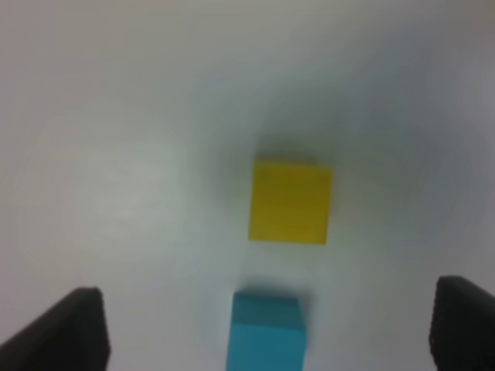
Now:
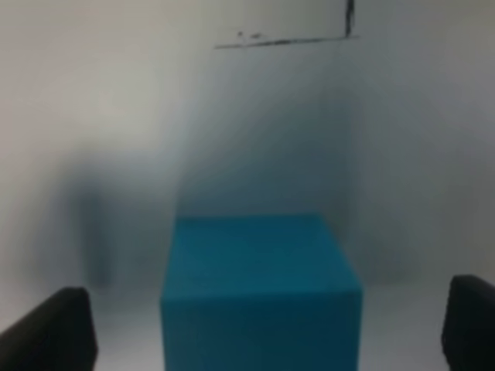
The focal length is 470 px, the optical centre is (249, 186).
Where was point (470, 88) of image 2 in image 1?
[353, 256]
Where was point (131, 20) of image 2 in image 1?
[209, 214]
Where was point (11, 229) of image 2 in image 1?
[143, 297]
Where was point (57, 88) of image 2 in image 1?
[174, 238]
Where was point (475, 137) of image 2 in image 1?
[356, 278]
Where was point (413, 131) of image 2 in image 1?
[327, 272]
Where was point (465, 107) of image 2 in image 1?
[351, 264]
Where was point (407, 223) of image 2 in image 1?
[324, 315]
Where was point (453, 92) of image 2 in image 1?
[345, 257]
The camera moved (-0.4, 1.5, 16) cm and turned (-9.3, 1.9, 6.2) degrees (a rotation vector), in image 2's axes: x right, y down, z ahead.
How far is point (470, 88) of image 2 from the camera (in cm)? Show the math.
In image 1: (353, 256)
Lens distortion: small
With the camera's turn undone = (353, 256) rotated by (9.3, -1.9, -6.2) degrees = (339, 169)
Shift in x = 339 - 470 = -131 px
Pixels from centre = 339 - 249 = 90 px
Depth = (focal length × move right - pixels from centre × move ahead) / shift = (470 × (-0.4) - 90 × 16) / (-131) = (-188 - 1440) / (-131) = -1628 / (-131) = 12.4 cm
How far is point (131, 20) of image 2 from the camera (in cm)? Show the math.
In image 1: (209, 214)
Lens distortion: small
With the camera's turn undone = (209, 214) rotated by (9.3, -1.9, -6.2) degrees = (192, 143)
Shift in y = 143 - 20 = 123 px
Pixels from centre = 143 - 186 = -43 px
Depth = (focal length × move down - pixels from centre × move ahead) / shift = (470 × 1.5 - (-43) × 16) / 123 = (705 - (-688)) / 123 = 1393 / 123 = 11.3 cm
